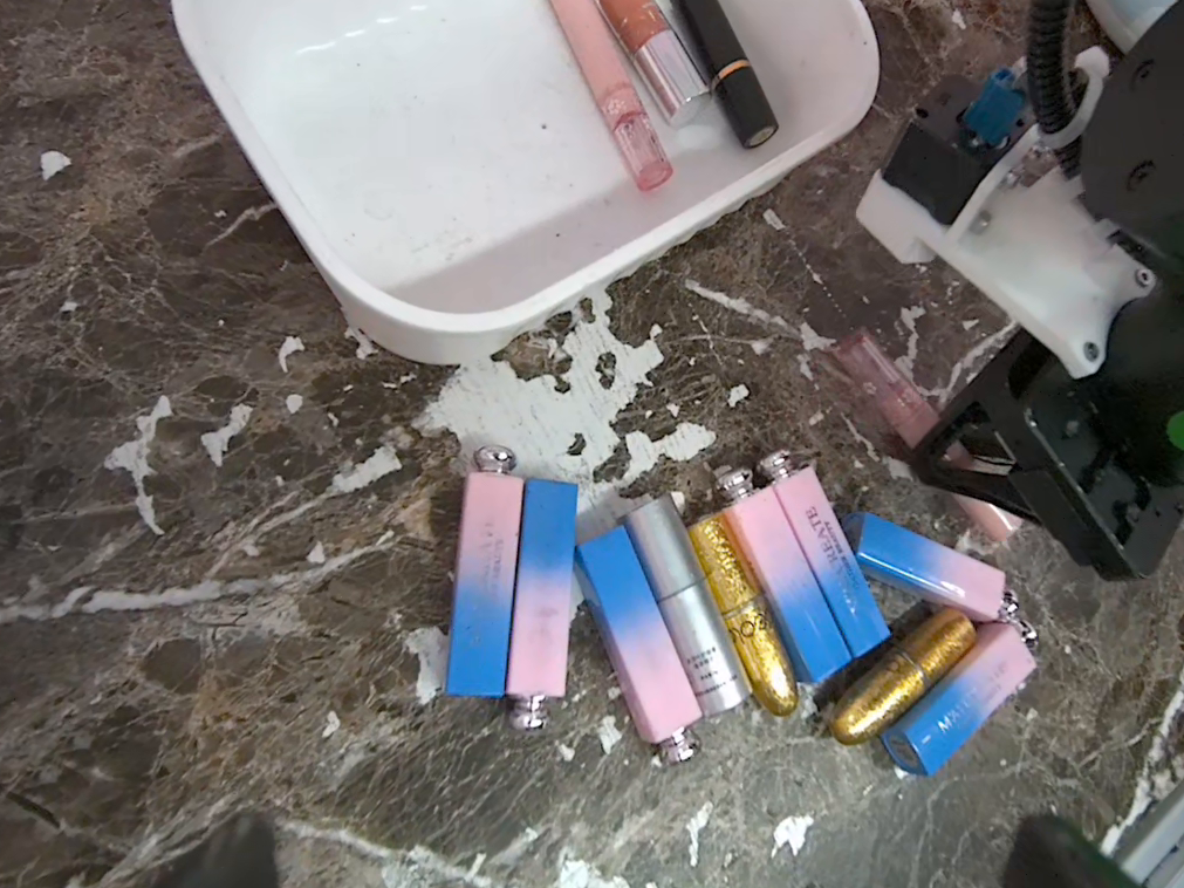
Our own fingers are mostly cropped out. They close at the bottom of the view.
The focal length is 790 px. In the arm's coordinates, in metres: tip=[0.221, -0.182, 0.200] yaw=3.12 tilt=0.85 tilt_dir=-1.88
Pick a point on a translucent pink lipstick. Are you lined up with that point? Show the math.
Translucent pink lipstick: pixel (882, 388)
Spot straight below the gripper: (464, 756)
Error right in the picture ≈ 0.178 m
Error up in the picture ≈ 0.144 m
Picture right, in the arm's axes = (cos(yaw), sin(yaw)) = (cos(3.12), sin(3.12)) = (-1.000, 0.022)
Picture up, in the arm's axes = (-sin(yaw), cos(yaw)) = (-0.022, -1.000)
Move = error right × picture right + error up × picture up = 0.178 × (-1.000, 0.022) + 0.144 × (-0.022, -1.000) = (-0.181, -0.140) m
Goal = tip + move = (0.221, -0.182) + (-0.181, -0.140) = (0.040, -0.322) m
Distance to move = √((-0.181)² + (-0.140)²) = 0.229 m
Lined up (within 0.02 m)? 0.229 ≥ 0.02, so no
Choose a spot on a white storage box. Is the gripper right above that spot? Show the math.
White storage box: pixel (398, 108)
Spot straight below the gripper: (464, 756)
Error right in the picture ≈ -0.044 m
Error up in the picture ≈ 0.230 m
Picture right, in the arm's axes = (cos(yaw), sin(yaw)) = (cos(3.12), sin(3.12)) = (-1.000, 0.022)
Picture up, in the arm's axes = (-sin(yaw), cos(yaw)) = (-0.022, -1.000)
Move = error right × picture right + error up × picture up = -0.044 × (-1.000, 0.022) + 0.230 × (-0.022, -1.000) = (0.039, -0.231) m
Goal = tip + move = (0.221, -0.182) + (0.039, -0.231) = (0.260, -0.413) m
Distance to move = √(0.039² + (-0.231)²) = 0.234 m
Lined up (within 0.02 m)? 0.234 ≥ 0.02, so no
